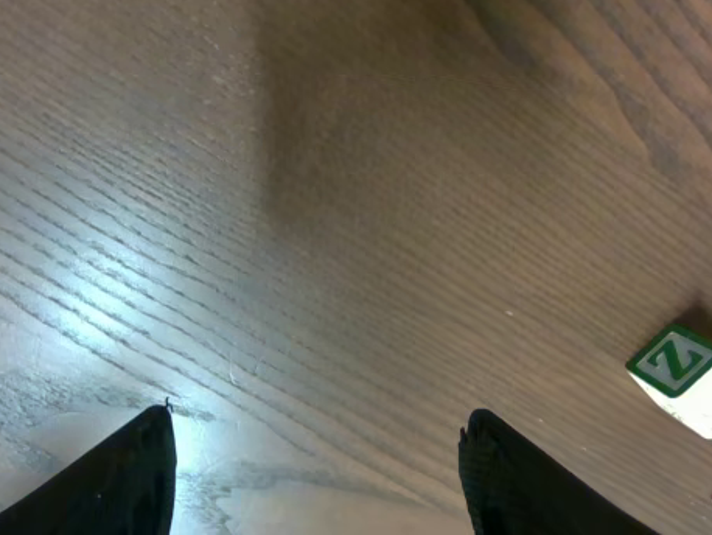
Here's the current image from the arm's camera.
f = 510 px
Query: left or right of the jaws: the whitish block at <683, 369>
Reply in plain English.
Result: Looks like right.
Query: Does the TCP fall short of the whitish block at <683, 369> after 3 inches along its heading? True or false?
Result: true
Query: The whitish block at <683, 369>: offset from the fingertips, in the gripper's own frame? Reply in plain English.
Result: The gripper should go 6.1 inches right, 2.5 inches down and 3.9 inches forward.
